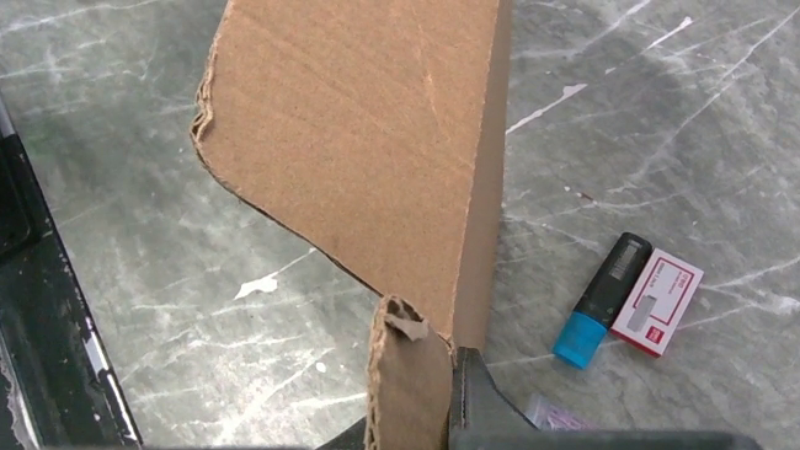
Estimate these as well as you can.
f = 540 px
[INFO] the box at <646, 320> length: 70 mm
[INFO] real distance the box at <646, 320> to the blue cap at <581, 335>: 45 mm
[INFO] the box at <646, 320> width across: 38 mm
